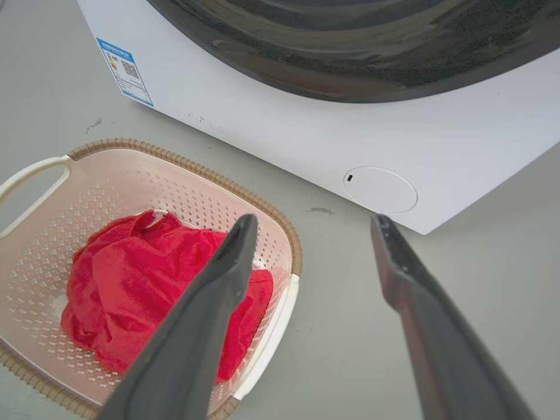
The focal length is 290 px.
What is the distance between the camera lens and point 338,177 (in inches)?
18.32

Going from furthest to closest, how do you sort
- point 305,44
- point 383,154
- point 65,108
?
point 65,108 → point 383,154 → point 305,44

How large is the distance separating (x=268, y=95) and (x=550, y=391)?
613 millimetres

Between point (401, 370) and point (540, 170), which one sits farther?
point (540, 170)

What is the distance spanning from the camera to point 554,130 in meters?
0.24

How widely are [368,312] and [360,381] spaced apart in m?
0.10

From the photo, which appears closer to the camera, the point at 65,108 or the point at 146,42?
the point at 146,42

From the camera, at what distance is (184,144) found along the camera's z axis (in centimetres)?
56.7

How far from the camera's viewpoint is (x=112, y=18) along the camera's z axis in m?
0.41

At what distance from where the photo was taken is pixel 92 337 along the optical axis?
0.35 m

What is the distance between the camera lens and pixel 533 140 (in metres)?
0.26

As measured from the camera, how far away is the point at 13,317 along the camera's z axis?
0.32m

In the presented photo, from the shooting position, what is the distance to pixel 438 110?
0.29m

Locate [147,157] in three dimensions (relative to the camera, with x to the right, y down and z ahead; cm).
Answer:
(-16.6, -6.6, 37.8)

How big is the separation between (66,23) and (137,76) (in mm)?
437

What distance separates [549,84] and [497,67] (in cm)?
7.4

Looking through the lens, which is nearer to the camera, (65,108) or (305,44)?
(305,44)

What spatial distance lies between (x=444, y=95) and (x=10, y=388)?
2.098 ft

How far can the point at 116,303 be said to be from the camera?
34.5 cm

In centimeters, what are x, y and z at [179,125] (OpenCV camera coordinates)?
(-19.7, -16.8, 58.7)

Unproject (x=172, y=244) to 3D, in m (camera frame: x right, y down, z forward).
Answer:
(-0.151, 0.049, 0.424)

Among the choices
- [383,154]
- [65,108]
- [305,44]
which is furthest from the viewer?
[65,108]

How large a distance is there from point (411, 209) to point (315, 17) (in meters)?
0.31
